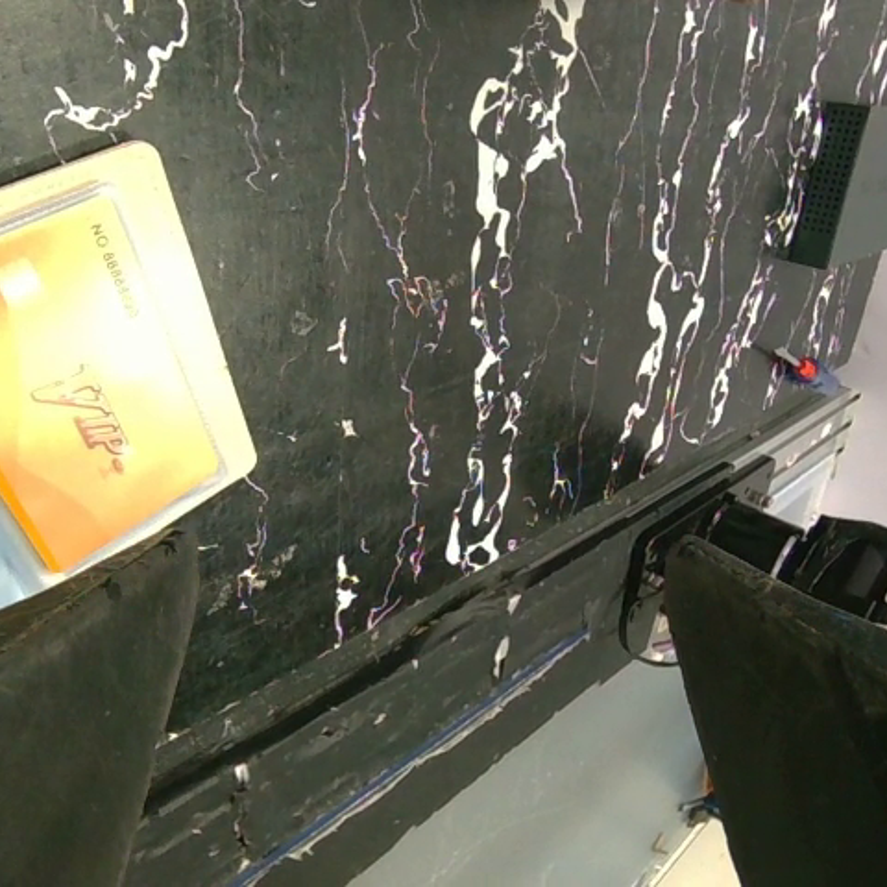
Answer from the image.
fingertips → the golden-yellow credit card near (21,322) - 0.110 m.
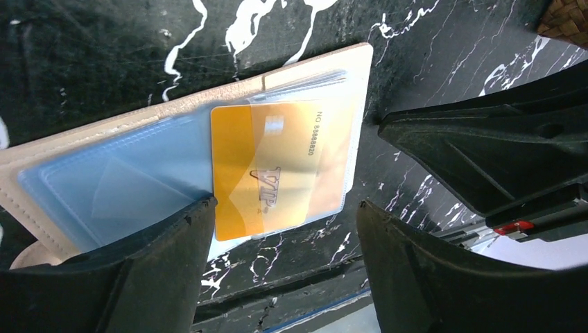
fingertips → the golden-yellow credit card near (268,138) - 0.034 m.
